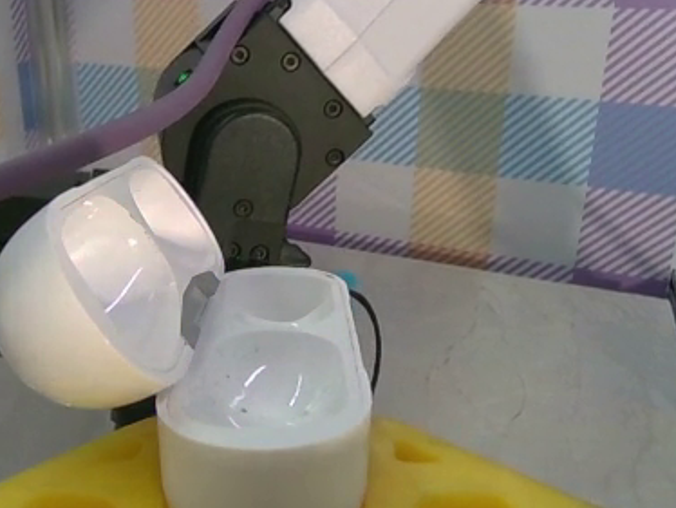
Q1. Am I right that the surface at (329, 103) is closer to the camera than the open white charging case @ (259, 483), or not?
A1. no

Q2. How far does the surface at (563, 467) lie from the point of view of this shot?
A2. 46.2 centimeters

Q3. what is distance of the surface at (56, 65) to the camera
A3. 85.4 centimeters

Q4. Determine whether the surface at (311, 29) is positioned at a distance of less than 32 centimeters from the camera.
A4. yes

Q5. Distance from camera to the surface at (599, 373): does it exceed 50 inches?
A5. no

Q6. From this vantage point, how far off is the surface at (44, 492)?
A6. 6.7 centimeters

